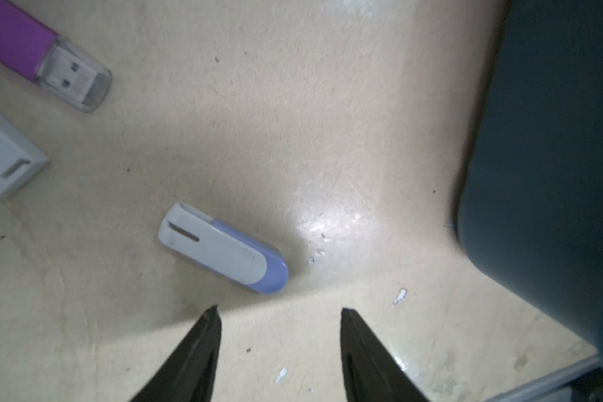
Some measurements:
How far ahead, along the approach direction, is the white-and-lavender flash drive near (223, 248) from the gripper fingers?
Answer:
About 0.015 m.
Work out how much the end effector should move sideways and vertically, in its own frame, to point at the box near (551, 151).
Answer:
0.098 m to the right, 0.062 m up.
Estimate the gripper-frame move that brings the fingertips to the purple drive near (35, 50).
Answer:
0.080 m to the left, 0.092 m up, 0.022 m forward.
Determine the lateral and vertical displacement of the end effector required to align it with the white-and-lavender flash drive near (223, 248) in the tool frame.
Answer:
0.027 m to the left, 0.023 m up.
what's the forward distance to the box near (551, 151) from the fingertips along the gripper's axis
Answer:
About 0.019 m.
